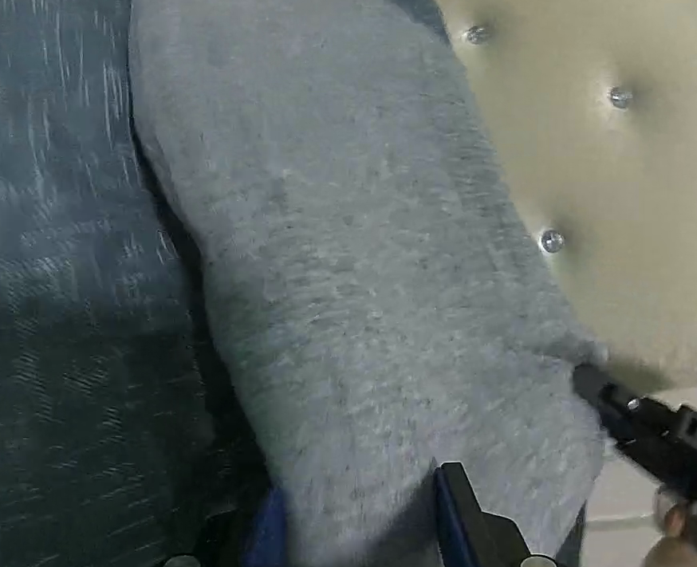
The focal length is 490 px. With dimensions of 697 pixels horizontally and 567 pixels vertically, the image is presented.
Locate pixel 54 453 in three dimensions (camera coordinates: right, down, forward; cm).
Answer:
(-9.2, 4.9, 13.1)

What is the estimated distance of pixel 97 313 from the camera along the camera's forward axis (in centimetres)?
15.8

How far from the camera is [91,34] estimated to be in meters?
0.177

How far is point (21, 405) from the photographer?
128 millimetres

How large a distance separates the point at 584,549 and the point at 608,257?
11.36 inches

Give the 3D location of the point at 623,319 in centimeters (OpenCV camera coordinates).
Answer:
(22.2, 2.3, 36.7)

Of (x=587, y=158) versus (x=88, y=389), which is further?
(x=587, y=158)

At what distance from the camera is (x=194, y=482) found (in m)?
0.162

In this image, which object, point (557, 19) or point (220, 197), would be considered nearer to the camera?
point (220, 197)

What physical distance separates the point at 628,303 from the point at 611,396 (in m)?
0.140

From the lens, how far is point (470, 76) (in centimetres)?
40.1

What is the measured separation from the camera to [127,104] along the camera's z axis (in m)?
0.183

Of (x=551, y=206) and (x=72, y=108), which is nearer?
(x=72, y=108)

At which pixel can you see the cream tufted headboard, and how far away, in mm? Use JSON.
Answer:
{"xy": [638, 63], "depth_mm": 325}

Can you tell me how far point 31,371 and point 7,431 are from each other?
2.1cm

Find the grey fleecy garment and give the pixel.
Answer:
(327, 246)

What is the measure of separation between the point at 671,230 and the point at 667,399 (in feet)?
0.472

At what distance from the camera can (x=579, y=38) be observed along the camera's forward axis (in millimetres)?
346

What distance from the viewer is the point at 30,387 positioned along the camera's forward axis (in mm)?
132
